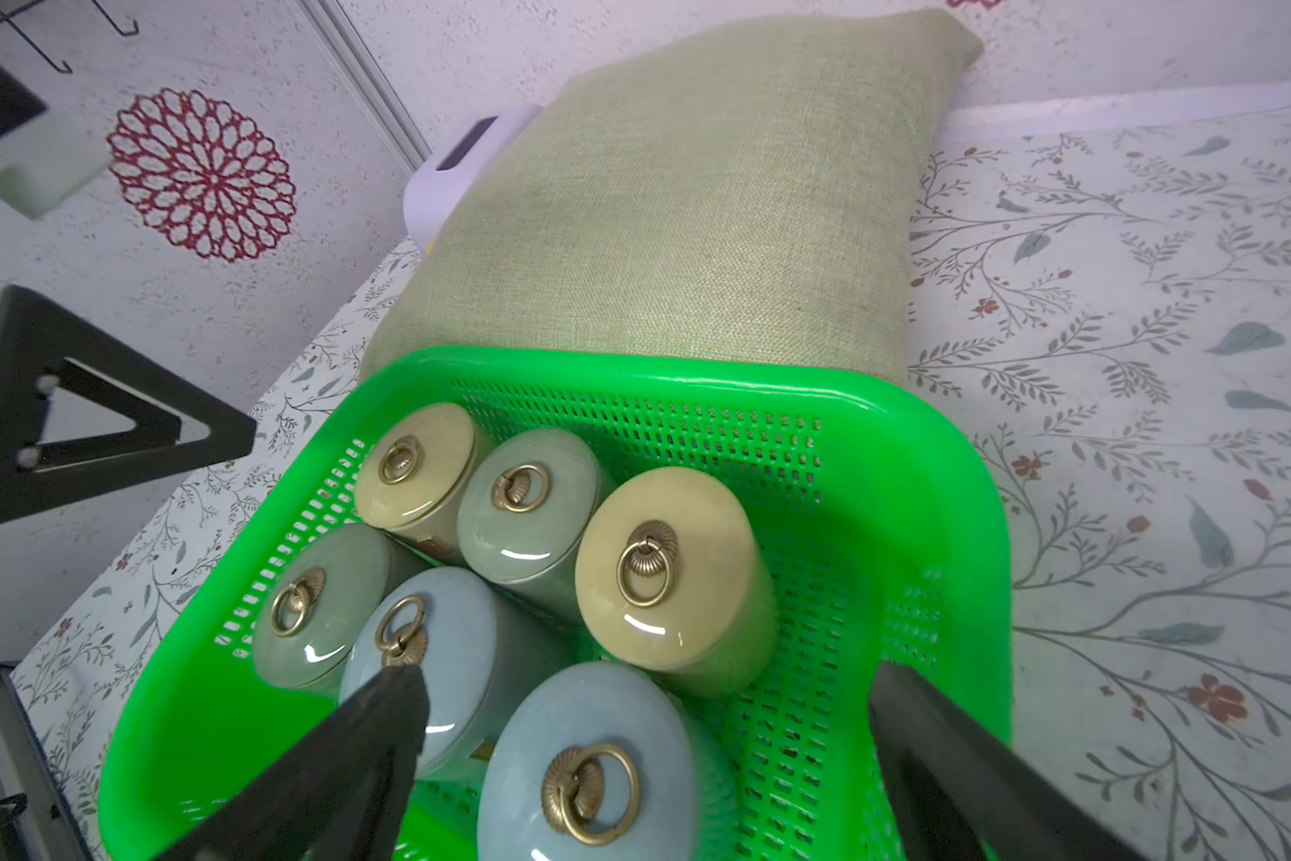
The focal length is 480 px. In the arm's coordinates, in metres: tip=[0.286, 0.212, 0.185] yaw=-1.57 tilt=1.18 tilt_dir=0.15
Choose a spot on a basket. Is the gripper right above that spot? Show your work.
Basket: at (861, 482)
Spot straight below the gripper: (776, 781)
Error right in the image ≈ 0.064 m
Error up in the image ≈ 0.103 m
Image right, in the arm's axes = (cos(yaw), sin(yaw)) = (cos(-1.57), sin(-1.57)) = (0.001, -1.000)
Image up, in the arm's axes = (-sin(yaw), cos(yaw)) = (1.000, 0.001)
Move = error right × image right + error up × image up = 0.064 × (0.001, -1.000) + 0.103 × (1.000, 0.001) = (0.103, -0.064) m
Goal = tip + move = (0.286, 0.212) + (0.103, -0.064) = (0.389, 0.148) m
Distance to move = √(0.103² + (-0.064)²) = 0.121 m
Lined up (within 0.02 m)? 0.121 ≥ 0.02, so no
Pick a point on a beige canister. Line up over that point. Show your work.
Beige canister: at (674, 581)
Spot straight below the gripper: (776, 781)
Error right in the image ≈ -0.016 m
Error up in the image ≈ 0.051 m
Image right, in the arm's axes = (cos(yaw), sin(yaw)) = (cos(-1.57), sin(-1.57)) = (0.001, -1.000)
Image up, in the arm's axes = (-sin(yaw), cos(yaw)) = (1.000, 0.001)
Move = error right × image right + error up × image up = -0.016 × (0.001, -1.000) + 0.051 × (1.000, 0.001) = (0.051, 0.016) m
Goal = tip + move = (0.286, 0.212) + (0.051, 0.016) = (0.337, 0.228) m
Distance to move = √(0.051² + 0.016²) = 0.053 m
Lined up already (within 0.02 m)? 0.053 ≥ 0.02, so no
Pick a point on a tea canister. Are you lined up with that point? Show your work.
Tea canister: at (420, 461)
Spot straight below the gripper: (776, 781)
Error right in the image ≈ -0.167 m
Error up in the image ≈ 0.137 m
Image right, in the arm's axes = (cos(yaw), sin(yaw)) = (cos(-1.57), sin(-1.57)) = (0.001, -1.000)
Image up, in the arm's axes = (-sin(yaw), cos(yaw)) = (1.000, 0.001)
Move = error right × image right + error up × image up = -0.167 × (0.001, -1.000) + 0.137 × (1.000, 0.001) = (0.137, 0.167) m
Goal = tip + move = (0.286, 0.212) + (0.137, 0.167) = (0.423, 0.379) m
Distance to move = √(0.137² + 0.167²) = 0.216 m
Lined up (within 0.02 m)? 0.216 ≥ 0.02, so no
